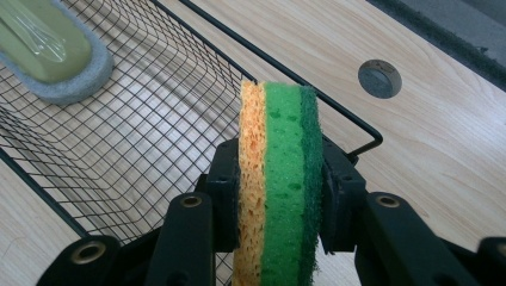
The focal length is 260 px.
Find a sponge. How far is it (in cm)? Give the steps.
Location: (279, 140)
Edges: (240, 182), (320, 186)
Apparent size = √((320 - 240)² + (186 - 182)²) = 80 px
Physical size ≈ 2.5 cm
Depth = focal length · physical size / apparent size = 260 · 2.5 / 80 = 8.1 cm
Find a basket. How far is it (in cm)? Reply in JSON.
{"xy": [110, 153], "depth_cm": 23.7}
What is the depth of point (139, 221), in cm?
22.1
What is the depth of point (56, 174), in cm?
22.8
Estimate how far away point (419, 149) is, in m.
0.262
